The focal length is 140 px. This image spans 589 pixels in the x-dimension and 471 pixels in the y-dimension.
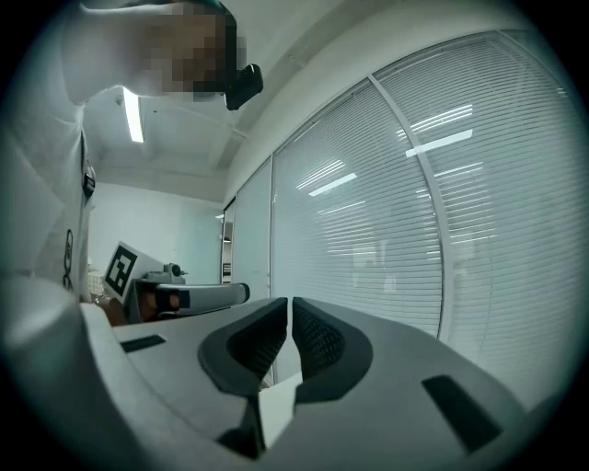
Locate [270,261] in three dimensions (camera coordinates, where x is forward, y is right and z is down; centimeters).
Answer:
(107.7, -19.9, 22.6)

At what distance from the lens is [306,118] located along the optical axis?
0.896 m

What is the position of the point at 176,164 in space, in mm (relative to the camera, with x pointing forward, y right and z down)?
(2185, -2468, -1433)

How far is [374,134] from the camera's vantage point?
21.93 inches

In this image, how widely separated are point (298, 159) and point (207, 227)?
227.9 cm

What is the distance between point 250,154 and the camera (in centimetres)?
175.5

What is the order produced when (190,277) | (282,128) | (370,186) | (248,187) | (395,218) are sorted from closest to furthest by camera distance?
(395,218), (370,186), (282,128), (248,187), (190,277)

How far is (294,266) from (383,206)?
609 millimetres

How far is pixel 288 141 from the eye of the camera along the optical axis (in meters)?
1.095

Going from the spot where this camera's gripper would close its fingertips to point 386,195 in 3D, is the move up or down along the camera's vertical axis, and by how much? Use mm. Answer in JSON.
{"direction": "up", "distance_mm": 212}

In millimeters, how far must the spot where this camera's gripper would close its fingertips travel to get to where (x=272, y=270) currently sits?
996

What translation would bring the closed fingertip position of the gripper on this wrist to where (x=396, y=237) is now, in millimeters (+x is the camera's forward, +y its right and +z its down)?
(371, 404, -35)

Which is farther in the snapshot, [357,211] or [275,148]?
[275,148]

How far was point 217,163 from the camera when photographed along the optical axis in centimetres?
256.7

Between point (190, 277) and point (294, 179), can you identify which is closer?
point (294, 179)

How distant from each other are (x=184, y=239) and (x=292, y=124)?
2.502m

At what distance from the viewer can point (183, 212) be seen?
7.163ft

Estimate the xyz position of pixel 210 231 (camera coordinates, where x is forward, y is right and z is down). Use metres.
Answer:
(2.437, -1.635, -0.035)

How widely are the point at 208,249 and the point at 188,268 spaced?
0.502m

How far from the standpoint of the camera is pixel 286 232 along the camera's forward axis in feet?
3.221

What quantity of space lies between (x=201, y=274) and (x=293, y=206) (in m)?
2.321

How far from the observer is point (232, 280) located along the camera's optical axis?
1.722 m

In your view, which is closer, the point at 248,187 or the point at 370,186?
the point at 370,186

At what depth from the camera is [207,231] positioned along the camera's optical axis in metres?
2.407

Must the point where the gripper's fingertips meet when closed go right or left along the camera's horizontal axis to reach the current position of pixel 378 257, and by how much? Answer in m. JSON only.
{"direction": "right", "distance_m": 0.353}

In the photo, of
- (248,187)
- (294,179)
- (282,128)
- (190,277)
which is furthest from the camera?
(190,277)

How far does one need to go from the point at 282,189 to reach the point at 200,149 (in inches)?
101.61
